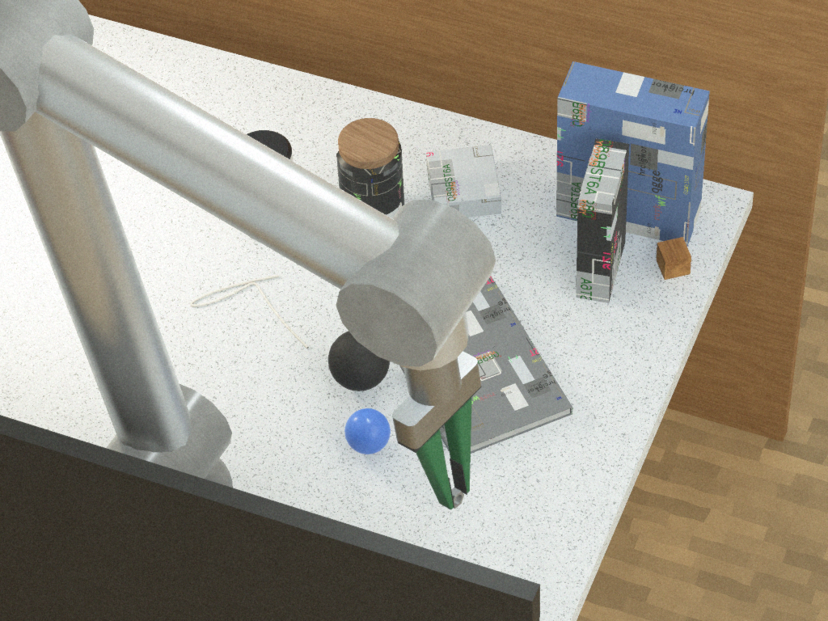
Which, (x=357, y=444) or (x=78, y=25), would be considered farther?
(x=357, y=444)

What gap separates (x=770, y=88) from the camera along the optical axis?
131.75 inches

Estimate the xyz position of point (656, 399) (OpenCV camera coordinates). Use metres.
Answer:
(0.259, 0.095, 2.880)

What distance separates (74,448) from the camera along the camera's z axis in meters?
2.568

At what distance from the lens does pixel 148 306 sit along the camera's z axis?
257.8cm

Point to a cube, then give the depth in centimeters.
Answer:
(673,258), 296.4 centimeters

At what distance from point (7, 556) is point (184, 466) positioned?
225 mm

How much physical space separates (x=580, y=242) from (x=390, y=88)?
78.9cm

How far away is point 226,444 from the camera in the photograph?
2.750 m

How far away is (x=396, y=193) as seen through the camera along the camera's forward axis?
2990 millimetres

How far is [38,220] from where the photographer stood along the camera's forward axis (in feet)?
8.063

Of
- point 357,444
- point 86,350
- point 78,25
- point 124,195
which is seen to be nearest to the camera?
point 78,25

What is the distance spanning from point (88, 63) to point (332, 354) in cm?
64.4

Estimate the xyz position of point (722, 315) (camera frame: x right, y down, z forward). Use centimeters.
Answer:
(42.5, 0.7, 371.4)

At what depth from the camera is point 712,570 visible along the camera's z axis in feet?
12.269

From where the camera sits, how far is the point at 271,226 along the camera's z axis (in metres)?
2.288

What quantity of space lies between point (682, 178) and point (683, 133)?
0.235ft

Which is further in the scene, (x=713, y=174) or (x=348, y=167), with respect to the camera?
(x=713, y=174)
